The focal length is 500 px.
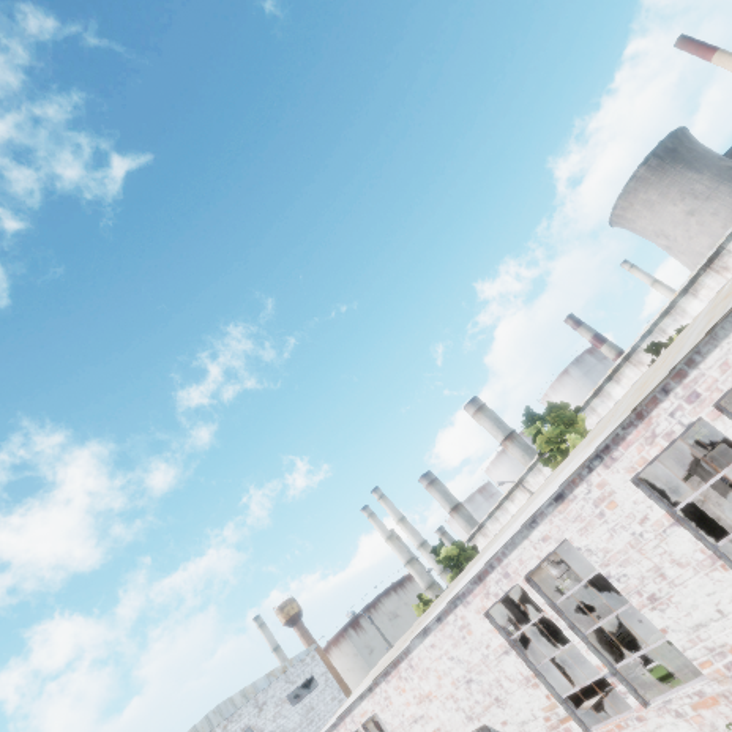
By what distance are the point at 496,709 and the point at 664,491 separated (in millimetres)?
12102

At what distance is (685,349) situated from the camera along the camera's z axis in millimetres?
8325

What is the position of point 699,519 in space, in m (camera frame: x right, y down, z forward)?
(13.07, 6.08, 19.78)

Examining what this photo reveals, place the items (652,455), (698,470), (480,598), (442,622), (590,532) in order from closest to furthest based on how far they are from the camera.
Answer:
(652,455), (590,532), (698,470), (480,598), (442,622)

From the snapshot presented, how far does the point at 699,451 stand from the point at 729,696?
2471 centimetres

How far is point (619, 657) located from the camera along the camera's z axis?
13.9 meters

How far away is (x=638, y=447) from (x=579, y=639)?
15.6ft

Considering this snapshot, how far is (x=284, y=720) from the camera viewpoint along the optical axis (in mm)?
41233

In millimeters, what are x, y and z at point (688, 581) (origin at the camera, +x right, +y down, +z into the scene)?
(5539, 3725, 8653)

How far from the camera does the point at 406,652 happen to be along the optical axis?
1528 cm

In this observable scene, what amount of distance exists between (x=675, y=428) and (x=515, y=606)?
23452 mm

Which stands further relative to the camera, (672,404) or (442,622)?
(442,622)

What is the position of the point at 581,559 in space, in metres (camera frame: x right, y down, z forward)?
(10.27, 9.30, 24.05)

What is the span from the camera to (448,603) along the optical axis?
13161 millimetres

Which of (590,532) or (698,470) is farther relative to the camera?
(698,470)

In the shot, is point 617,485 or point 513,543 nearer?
point 617,485

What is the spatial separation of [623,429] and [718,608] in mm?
3276

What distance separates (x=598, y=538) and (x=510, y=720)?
653 centimetres

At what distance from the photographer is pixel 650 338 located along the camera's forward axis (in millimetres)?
39800

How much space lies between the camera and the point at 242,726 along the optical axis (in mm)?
40028

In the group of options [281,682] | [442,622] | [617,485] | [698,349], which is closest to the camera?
[698,349]

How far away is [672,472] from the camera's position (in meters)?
11.2

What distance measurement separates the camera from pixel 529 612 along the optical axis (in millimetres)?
27524
